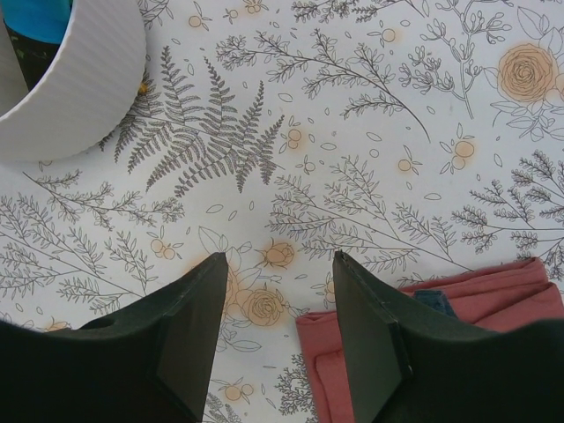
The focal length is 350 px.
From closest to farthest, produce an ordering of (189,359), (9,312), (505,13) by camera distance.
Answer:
(189,359) < (505,13) < (9,312)

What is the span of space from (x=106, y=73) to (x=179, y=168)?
0.080 meters

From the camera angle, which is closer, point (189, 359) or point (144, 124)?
point (189, 359)

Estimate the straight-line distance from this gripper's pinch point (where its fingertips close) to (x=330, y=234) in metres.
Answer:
0.099

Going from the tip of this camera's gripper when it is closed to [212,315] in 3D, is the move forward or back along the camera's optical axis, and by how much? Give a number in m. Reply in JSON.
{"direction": "back", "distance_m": 0.030}

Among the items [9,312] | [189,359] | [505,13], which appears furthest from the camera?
[9,312]

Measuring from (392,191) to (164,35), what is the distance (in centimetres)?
19.3

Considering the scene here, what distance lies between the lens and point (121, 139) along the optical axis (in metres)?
0.245

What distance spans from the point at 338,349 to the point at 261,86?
0.187 m

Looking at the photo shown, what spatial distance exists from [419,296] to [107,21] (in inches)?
8.72

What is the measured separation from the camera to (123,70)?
0.190 metres

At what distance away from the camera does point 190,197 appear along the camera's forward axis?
0.244 meters

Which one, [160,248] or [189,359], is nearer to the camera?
[189,359]

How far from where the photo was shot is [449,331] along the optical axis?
6.6 centimetres

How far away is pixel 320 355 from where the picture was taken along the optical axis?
23.3 cm

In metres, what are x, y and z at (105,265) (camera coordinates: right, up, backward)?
(-0.128, -0.036, -0.248)

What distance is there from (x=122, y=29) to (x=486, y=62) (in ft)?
0.752

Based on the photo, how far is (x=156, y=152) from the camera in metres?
0.244

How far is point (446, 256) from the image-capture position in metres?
0.239

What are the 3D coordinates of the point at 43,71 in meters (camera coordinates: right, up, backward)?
(-0.111, 0.067, -0.160)

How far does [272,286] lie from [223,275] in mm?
107

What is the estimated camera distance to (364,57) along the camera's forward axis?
236 millimetres

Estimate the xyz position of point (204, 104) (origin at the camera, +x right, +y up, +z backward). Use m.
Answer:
(-0.055, 0.078, -0.242)

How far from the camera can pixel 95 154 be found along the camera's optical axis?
0.246 m

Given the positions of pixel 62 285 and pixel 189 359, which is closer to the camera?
pixel 189 359

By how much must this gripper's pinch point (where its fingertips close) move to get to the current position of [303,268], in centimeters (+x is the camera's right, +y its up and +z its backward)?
(1.6, -1.8, -9.4)

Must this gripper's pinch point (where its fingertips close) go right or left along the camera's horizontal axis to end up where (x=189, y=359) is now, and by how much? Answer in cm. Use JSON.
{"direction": "left", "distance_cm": 2.3}
